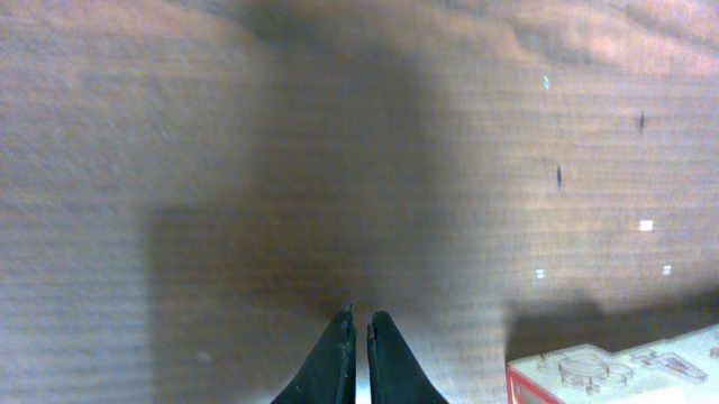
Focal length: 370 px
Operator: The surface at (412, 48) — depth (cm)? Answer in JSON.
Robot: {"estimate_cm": 10.6}
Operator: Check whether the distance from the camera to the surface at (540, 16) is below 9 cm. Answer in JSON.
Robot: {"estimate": false}
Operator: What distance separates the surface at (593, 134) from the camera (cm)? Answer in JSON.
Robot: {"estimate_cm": 11.9}
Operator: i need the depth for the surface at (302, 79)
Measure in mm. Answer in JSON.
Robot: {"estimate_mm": 100}
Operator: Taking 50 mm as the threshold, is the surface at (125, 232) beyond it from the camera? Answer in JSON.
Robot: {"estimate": true}
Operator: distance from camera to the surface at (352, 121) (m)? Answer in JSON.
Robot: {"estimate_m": 0.102}
